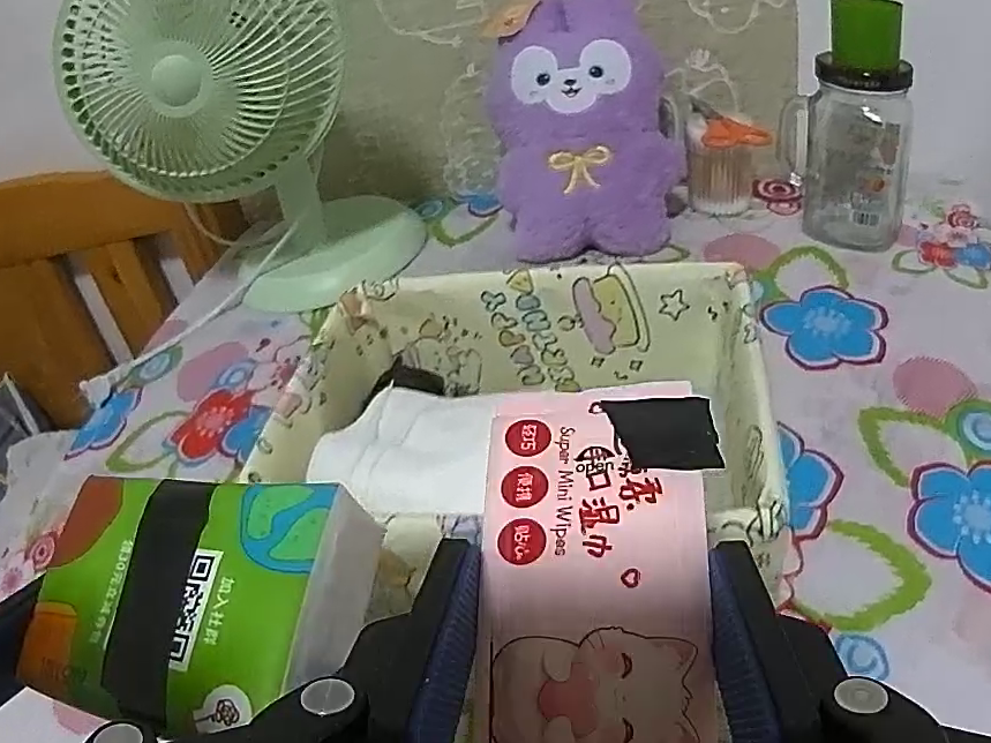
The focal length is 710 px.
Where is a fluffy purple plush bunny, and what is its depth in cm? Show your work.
Location: (593, 166)
Opposite edges: (498, 133), (658, 112)
Size in pixels = √((658 - 498)² + (133 - 112)²) = 161 px
Physical size ≈ 12.2 cm
Distance from the camera = focal length × physical size / size in pixels = 710 × 12.2 / 161 = 53.8 cm
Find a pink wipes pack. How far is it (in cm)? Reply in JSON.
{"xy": [593, 677], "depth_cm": 10.9}
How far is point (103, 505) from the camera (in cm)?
12.3
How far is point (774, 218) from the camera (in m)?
0.554
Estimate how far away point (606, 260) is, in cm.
52.6
